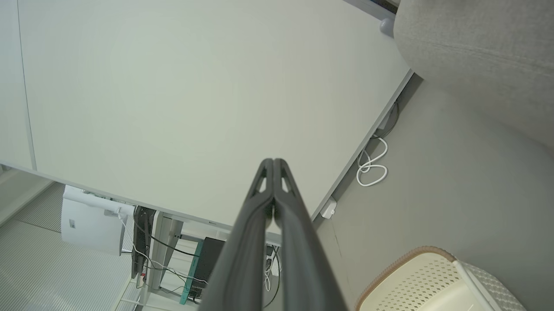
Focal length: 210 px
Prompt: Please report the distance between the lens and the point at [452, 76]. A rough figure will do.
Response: 27 cm

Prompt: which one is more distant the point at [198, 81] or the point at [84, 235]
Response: The point at [84, 235]

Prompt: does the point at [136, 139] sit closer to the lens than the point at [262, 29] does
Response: No

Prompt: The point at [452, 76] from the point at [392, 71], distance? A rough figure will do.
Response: 47 cm

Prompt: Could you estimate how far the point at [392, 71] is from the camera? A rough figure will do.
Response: 68 cm

